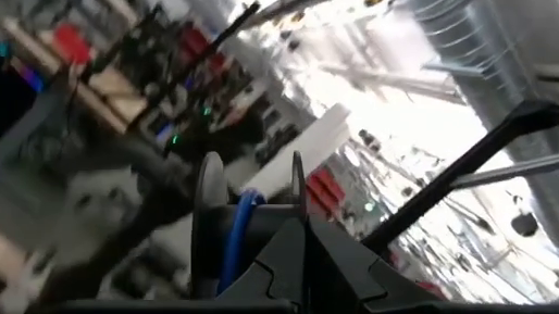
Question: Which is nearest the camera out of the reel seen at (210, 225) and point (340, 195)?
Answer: reel seen at (210, 225)

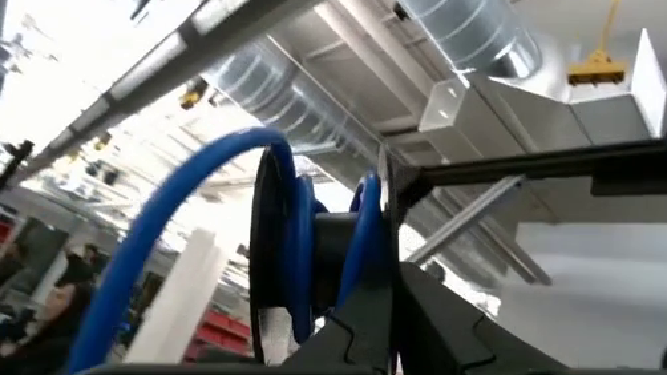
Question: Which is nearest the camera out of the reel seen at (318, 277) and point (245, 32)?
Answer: reel seen at (318, 277)

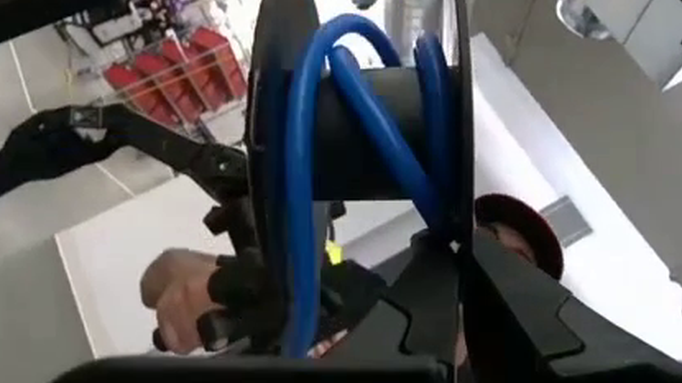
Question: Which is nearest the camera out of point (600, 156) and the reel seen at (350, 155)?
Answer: reel seen at (350, 155)

